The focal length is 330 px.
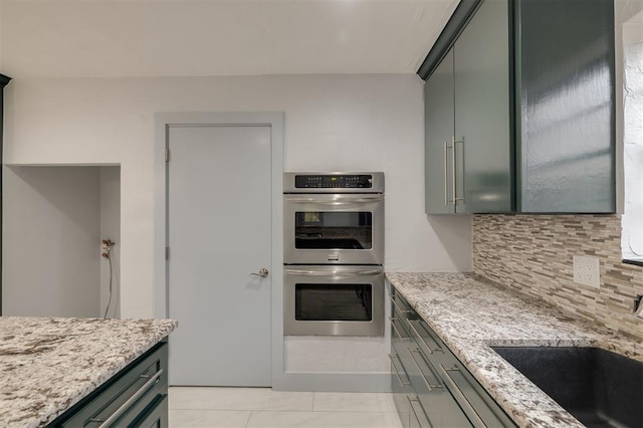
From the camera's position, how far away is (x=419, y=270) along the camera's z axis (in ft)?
8.22

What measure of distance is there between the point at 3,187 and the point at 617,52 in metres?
3.85

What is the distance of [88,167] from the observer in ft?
11.0

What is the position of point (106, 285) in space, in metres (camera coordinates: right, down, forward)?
(-2.23, 0.75, 3.42)

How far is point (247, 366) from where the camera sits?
100 inches

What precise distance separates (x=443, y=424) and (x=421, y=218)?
1.50 m

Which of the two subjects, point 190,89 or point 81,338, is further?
point 190,89

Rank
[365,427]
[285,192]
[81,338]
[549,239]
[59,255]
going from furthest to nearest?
[59,255] > [285,192] > [365,427] > [549,239] > [81,338]

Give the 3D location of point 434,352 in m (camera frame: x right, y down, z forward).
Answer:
(0.47, 0.57, 1.36)

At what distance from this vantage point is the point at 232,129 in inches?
100

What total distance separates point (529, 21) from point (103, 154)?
111 inches

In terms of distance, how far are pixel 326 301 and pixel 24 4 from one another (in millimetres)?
2472

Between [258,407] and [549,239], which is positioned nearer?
[549,239]

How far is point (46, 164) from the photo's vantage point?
8.50 ft

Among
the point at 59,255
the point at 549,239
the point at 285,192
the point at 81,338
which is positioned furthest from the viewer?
the point at 59,255

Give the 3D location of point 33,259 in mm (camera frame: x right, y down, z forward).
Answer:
(-2399, 381, 2742)

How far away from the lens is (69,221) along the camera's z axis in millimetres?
3088

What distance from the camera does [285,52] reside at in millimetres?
2170

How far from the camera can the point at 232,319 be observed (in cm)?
256

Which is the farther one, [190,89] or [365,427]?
[190,89]

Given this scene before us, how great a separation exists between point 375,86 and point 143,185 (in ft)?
6.39

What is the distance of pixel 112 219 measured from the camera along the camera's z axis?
3.41 m

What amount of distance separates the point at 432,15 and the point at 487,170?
953 mm
